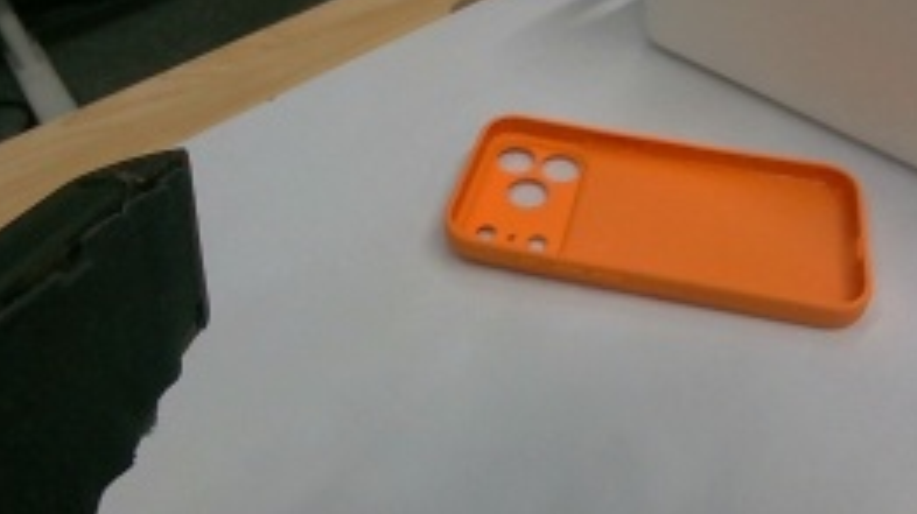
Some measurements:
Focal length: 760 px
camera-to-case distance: 29.7 cm.
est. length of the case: 15.6 cm.
